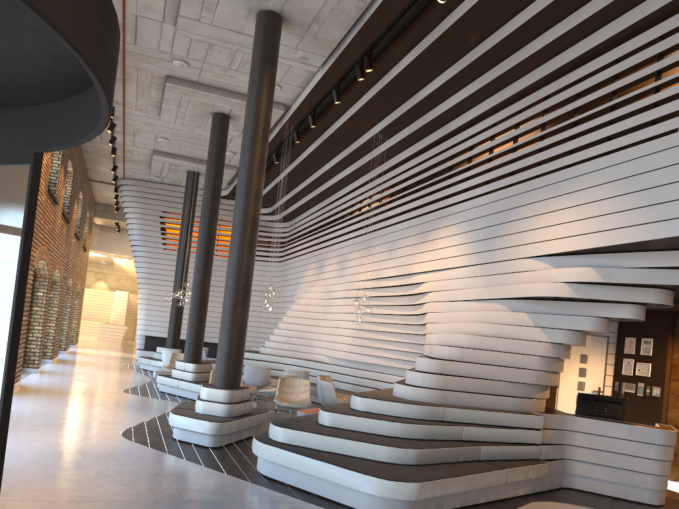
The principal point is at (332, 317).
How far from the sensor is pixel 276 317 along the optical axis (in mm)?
19738

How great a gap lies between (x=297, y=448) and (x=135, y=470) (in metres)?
1.65

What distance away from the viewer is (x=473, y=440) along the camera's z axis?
6710mm

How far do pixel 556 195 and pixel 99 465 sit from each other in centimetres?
610

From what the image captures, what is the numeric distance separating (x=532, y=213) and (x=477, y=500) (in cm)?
377

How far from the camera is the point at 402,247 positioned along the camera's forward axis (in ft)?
37.0

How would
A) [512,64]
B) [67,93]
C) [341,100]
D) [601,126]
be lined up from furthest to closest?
[341,100], [512,64], [601,126], [67,93]

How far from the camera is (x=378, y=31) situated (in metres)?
8.29

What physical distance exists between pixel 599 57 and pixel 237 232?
16.3ft

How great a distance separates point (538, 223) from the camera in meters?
7.49

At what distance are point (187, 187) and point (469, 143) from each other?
1034 cm

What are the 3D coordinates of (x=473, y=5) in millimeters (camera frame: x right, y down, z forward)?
(1716, -3798, 7111)

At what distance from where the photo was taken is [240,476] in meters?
6.18

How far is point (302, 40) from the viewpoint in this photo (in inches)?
350

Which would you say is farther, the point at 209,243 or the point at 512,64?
the point at 209,243

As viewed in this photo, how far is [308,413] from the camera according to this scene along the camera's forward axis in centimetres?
899

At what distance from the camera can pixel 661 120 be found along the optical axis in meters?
5.99

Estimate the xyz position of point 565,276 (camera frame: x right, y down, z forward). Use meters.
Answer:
(2.76, -0.49, 6.94)

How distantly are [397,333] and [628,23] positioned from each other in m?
7.54

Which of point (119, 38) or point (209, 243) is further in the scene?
point (209, 243)

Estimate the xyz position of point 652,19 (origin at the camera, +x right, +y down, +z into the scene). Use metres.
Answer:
(3.34, -3.11, 6.09)

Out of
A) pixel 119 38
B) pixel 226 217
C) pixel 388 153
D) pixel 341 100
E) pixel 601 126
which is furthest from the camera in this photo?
pixel 226 217

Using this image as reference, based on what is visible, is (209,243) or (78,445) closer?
(78,445)
